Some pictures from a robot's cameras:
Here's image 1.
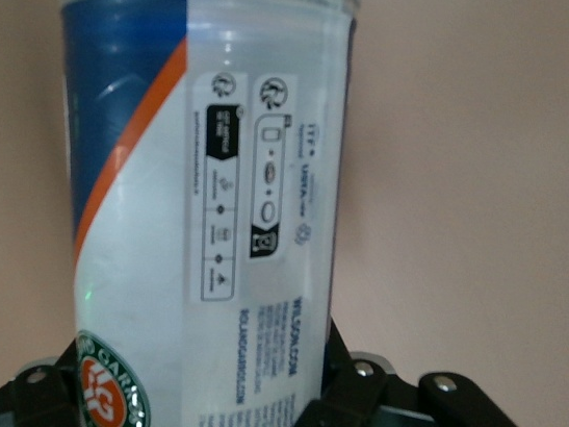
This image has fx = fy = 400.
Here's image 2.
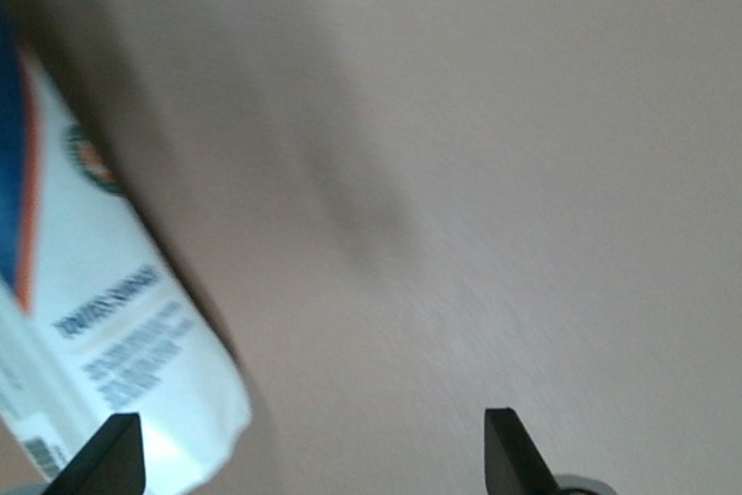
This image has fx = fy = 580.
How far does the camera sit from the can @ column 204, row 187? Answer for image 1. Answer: 9.4cm
